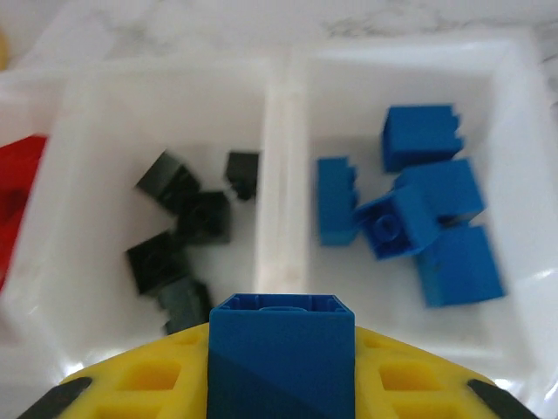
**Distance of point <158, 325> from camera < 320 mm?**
Yes

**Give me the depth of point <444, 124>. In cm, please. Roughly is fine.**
Around 20 cm

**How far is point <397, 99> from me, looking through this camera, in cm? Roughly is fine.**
Around 21 cm

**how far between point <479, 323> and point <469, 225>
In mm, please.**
Around 59 mm

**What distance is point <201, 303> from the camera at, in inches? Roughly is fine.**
Around 8 in

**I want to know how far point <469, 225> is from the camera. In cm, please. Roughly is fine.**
Around 18 cm

